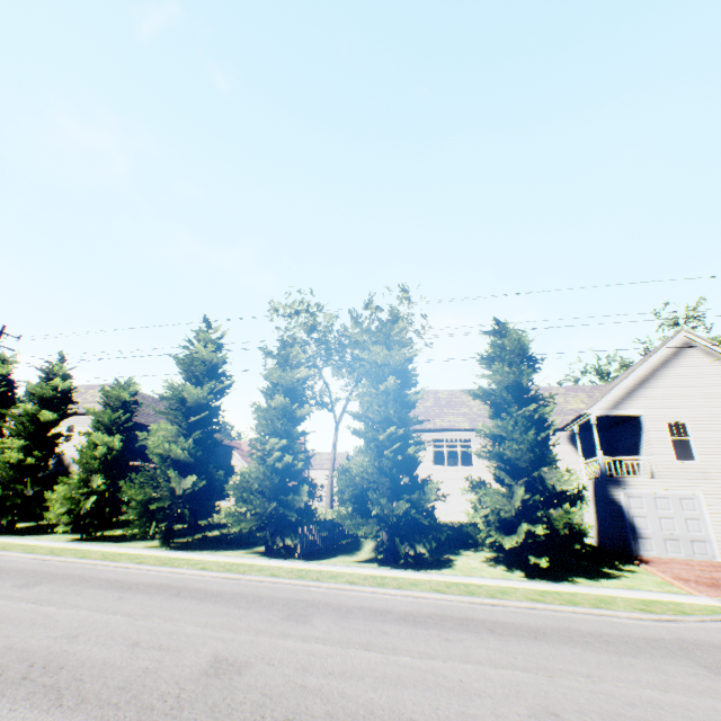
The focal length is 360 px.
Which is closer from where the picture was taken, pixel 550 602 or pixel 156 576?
pixel 550 602

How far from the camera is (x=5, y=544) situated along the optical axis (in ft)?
52.2

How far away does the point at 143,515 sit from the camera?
18.3 m

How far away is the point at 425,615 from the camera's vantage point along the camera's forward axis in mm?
8664

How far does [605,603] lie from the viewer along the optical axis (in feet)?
32.8

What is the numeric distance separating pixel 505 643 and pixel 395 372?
11620 mm

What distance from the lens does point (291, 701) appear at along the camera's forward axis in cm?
479

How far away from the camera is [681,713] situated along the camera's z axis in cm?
486

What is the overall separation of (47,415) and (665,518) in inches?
1337

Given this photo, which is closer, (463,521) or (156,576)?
(156,576)

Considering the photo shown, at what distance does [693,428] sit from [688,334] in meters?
5.10

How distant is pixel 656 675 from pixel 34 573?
16.1 meters

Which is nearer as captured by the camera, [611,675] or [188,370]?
[611,675]

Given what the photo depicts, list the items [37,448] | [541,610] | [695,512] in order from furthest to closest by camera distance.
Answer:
1. [37,448]
2. [695,512]
3. [541,610]

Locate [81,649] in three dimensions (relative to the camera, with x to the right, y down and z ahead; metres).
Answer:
(-4.71, 4.88, 6.09)

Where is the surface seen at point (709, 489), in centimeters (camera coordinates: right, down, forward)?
(1664, 616, 1720)

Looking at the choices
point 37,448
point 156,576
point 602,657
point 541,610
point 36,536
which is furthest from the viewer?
point 37,448

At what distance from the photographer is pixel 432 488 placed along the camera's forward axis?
15.0 m

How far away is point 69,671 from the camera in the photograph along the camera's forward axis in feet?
17.5

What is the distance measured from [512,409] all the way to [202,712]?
13.5 meters

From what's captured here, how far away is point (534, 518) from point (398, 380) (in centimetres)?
797

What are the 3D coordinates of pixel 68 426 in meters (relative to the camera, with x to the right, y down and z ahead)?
(-24.77, 5.58, 30.55)

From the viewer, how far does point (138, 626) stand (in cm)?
721
